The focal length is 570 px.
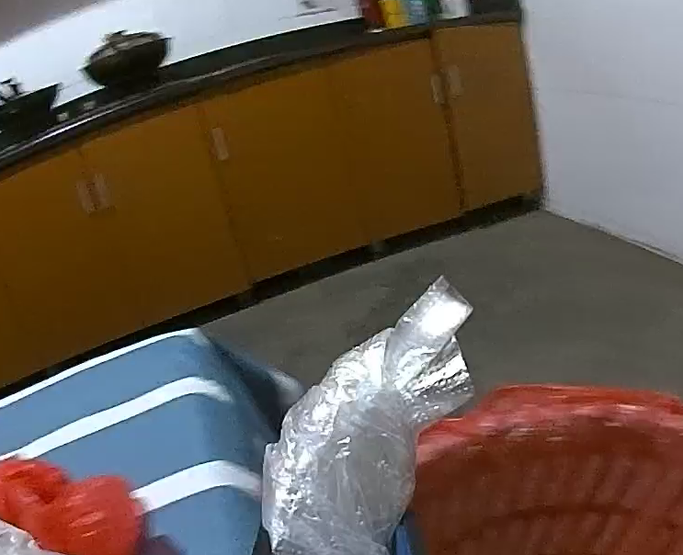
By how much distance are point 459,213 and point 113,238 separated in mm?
1195

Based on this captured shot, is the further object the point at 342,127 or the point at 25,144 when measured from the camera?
the point at 342,127

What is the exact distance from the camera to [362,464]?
0.104m

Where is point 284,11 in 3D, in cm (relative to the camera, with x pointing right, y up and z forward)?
(-22.8, 111.0, 215.1)

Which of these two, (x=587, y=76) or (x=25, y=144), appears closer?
(x=25, y=144)

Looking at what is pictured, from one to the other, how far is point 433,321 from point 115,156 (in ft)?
5.533

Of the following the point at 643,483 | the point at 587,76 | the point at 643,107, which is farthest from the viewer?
the point at 587,76

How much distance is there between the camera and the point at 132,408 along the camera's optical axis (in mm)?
459

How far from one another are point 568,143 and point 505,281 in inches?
25.15

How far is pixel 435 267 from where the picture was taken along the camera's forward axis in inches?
73.27

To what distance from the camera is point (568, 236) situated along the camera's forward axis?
187.8 cm

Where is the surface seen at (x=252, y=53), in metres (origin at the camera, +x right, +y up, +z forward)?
(-0.349, 0.911, 2.139)

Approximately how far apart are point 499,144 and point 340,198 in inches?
25.01

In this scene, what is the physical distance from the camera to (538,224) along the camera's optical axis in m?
2.022

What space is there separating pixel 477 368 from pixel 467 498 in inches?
38.47

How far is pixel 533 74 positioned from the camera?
6.362 ft

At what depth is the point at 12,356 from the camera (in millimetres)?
1643

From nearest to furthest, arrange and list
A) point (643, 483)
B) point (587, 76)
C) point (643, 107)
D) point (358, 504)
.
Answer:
1. point (358, 504)
2. point (643, 483)
3. point (643, 107)
4. point (587, 76)

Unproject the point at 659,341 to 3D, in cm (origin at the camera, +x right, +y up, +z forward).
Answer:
(76.0, -12.3, 120.0)

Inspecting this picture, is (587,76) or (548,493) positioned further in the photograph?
(587,76)

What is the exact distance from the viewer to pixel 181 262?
1.766 metres

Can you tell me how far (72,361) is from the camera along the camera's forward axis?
5.738 feet

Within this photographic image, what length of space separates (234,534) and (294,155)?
158.5cm
